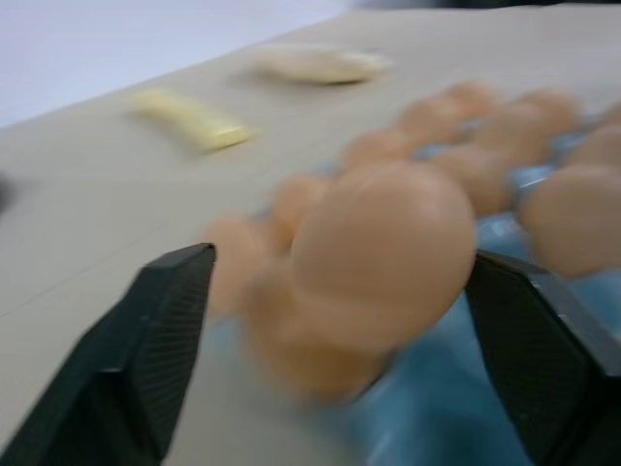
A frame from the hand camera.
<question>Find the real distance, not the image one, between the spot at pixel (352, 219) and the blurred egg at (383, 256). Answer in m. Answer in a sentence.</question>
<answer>distance from the spot at pixel (352, 219) to the blurred egg at (383, 256) is roughly 0.010 metres</answer>
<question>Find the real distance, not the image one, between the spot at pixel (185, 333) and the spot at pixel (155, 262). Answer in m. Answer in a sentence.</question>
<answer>distance from the spot at pixel (185, 333) to the spot at pixel (155, 262) is roughly 0.017 metres</answer>
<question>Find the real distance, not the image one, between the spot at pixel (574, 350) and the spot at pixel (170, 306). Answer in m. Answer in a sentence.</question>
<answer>distance from the spot at pixel (574, 350) to the spot at pixel (170, 306) is roughly 0.068 metres</answer>
